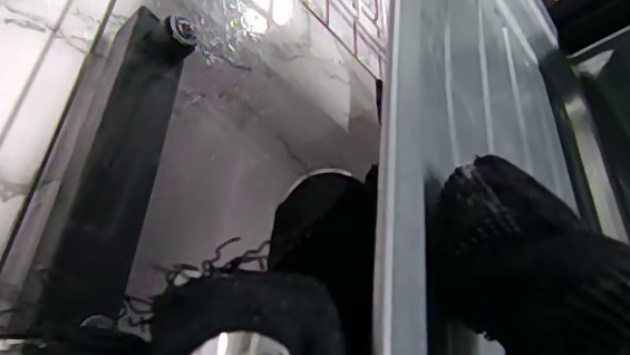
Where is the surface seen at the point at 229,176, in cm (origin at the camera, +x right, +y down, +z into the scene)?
(-3.1, 0.0, 22.7)

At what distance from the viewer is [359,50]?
1.214 ft

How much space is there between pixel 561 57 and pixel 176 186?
167mm

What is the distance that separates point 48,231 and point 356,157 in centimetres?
18.7

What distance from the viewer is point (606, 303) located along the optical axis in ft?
0.213

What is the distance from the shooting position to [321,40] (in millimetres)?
336

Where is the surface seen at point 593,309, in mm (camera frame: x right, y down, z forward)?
(31, 15, 65)

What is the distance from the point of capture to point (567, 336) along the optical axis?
0.219ft

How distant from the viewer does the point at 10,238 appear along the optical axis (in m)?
0.152

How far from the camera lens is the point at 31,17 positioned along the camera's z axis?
0.614 ft

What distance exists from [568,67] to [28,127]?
208mm

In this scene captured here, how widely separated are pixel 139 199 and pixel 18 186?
1.24 inches

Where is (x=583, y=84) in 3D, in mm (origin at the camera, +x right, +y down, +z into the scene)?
(119, -41, 267)

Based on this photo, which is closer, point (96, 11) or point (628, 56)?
point (96, 11)

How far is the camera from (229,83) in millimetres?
251

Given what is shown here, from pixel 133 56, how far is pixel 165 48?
1.0cm

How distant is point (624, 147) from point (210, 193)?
208 mm

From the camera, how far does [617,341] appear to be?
0.062m

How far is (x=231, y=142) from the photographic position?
9.31 inches
